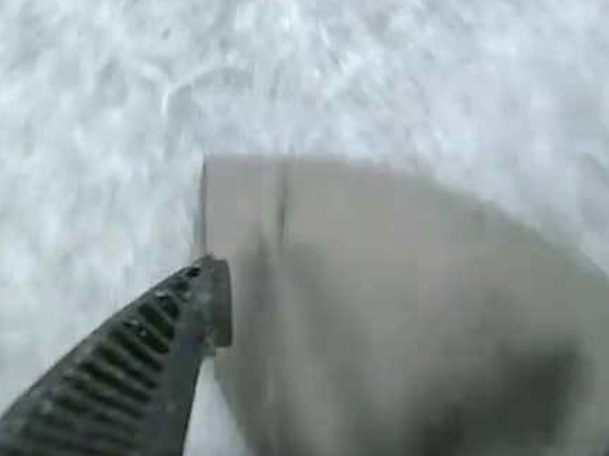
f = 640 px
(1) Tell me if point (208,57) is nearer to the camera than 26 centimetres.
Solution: yes
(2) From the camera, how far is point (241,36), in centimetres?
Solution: 14.3 centimetres
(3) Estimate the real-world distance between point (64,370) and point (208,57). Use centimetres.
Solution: 7.7 centimetres
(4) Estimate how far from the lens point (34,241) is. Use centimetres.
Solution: 14.8 centimetres
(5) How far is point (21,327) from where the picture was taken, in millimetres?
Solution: 153 millimetres
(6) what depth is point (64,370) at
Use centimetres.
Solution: 9.6 centimetres
